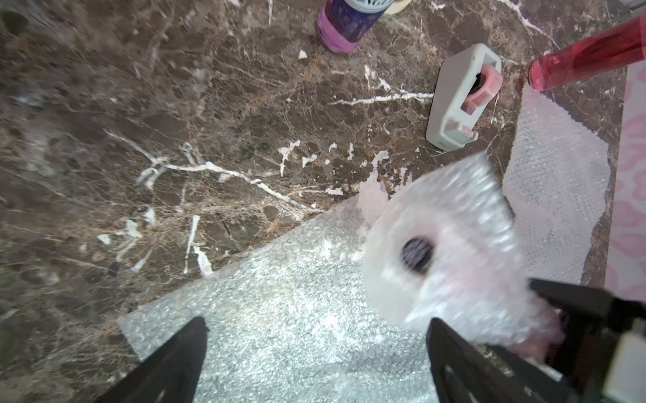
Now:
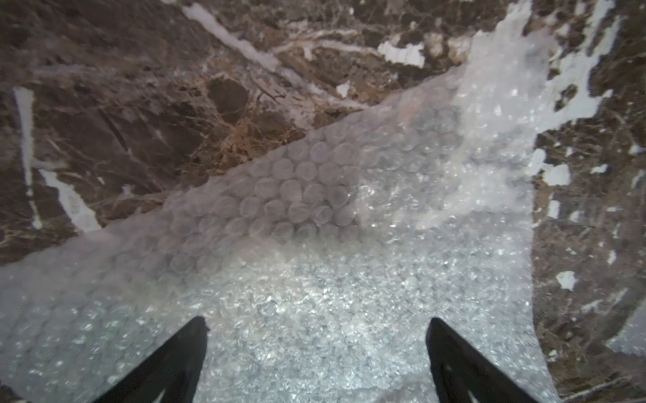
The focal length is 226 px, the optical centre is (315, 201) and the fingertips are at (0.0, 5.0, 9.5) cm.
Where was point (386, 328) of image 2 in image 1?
[345, 319]
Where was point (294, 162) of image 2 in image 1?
[297, 235]
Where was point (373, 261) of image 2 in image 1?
[333, 278]
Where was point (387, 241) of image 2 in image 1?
[339, 266]
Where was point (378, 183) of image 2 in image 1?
[330, 240]
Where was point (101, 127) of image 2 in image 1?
[221, 227]
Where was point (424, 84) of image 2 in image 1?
[344, 201]
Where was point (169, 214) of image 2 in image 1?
[242, 262]
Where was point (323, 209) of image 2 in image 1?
[310, 254]
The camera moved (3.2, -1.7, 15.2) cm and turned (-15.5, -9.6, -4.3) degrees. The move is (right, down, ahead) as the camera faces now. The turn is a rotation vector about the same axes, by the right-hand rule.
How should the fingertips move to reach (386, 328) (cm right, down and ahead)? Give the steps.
Same point in image 1: (345, 319)
Lens distortion: small
Corrected for the turn = (345, 319) rotated by (15.5, 9.6, 4.3) degrees = (374, 255)
Disparity in y = 255 - 328 = -73 px
Pixels from centre = 255 - 201 = 54 px
Depth = (focal length * move down - pixels from centre * move ahead) / disparity = (226 * (-1.7) - 54 * 15.2) / (-73) = (-384.2 - 820.8) / (-73) = -1205 / (-73) = 16.5 cm
Right of the camera ≈ 5.1 cm
Down from the camera ≈ 8.8 cm
Offset = (right, down, depth) - fingertips = (5.1, 8.8, 16.5) - (0.0, 5.0, 9.5) = (5.1, 3.8, 7.0) cm
Between the fingers? no
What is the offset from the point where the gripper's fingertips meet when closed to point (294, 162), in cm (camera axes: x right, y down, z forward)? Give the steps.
Same point in image 1: (297, 235)
Lens distortion: small
Corrected for the turn = (297, 235) rotated by (15.5, 9.6, 4.3) degrees = (335, 173)
Disparity in x = 335 - 294 = 41 px
Pixels from centre = 335 - 315 = 20 px
Depth = (focal length * move right - pixels from centre * move ahead) / disparity = (226 * 3.2 - 20 * 15.2) / 41 = (723.2 - 304) / 41 = 419.2 / 41 = 10.2 cm
Right of the camera ≈ -1.0 cm
Down from the camera ≈ -1.6 cm
Offset = (right, down, depth) - fingertips = (-1.0, -1.6, 10.2) - (0.0, 5.0, 9.5) = (-1.0, -6.6, 0.7) cm
Between the fingers? no
